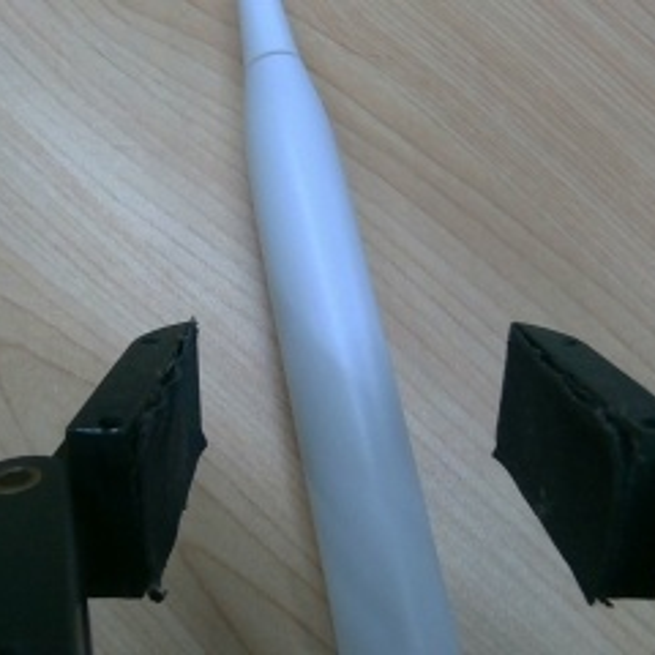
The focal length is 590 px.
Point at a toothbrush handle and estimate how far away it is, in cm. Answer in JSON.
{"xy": [334, 328], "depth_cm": 13.7}
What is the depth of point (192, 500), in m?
0.142
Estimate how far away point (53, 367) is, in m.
0.146
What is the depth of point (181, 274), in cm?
15.5
